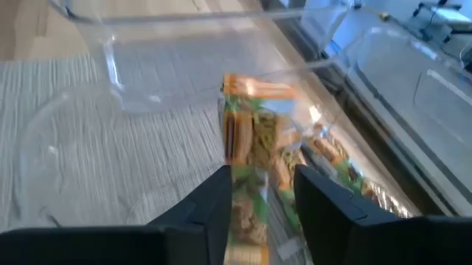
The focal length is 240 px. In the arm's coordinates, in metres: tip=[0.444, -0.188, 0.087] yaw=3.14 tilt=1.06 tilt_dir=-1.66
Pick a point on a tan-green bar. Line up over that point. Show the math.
Tan-green bar: pixel (255, 140)
Where the gripper would land: (263, 173)
Error right in the image ≈ -0.006 m
Error up in the image ≈ 0.007 m
Image right, in the arm's axes = (cos(yaw), sin(yaw)) = (cos(3.14), sin(3.14)) = (-1.000, 0.002)
Image up, in the arm's axes = (-sin(yaw), cos(yaw)) = (-0.002, -1.000)
Move = error right × image right + error up × image up = -0.006 × (-1.000, 0.002) + 0.007 × (-0.002, -1.000) = (0.006, -0.007) m
Goal = tip + move = (0.444, -0.188) + (0.006, -0.007) = (0.450, -0.195) m
Length of the move = √(0.006² + (-0.007)²) = 0.009 m
Lined up already (within 0.02 m)? 0.009 < 0.02, so yes
